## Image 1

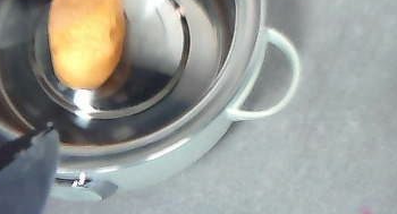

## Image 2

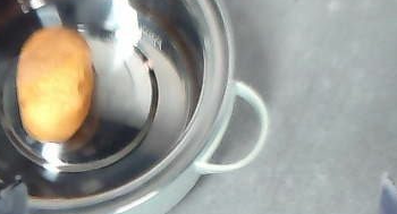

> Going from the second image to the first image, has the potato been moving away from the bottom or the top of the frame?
The bottom
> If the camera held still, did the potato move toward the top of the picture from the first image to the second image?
No
